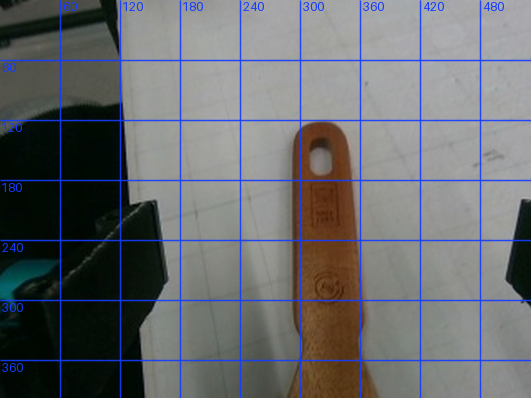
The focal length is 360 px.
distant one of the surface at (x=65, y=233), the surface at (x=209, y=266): The surface at (x=65, y=233).
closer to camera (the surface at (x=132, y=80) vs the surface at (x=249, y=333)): The surface at (x=249, y=333).
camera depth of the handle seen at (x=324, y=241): 13.6 cm.
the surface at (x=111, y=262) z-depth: 7.4 cm.
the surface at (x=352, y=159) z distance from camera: 16.0 cm.
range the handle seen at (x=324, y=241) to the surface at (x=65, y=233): 18.5 cm.
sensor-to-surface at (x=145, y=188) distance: 16.7 cm.
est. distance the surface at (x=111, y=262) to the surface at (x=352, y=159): 11.4 cm.
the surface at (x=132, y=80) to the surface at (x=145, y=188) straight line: 7.1 cm.
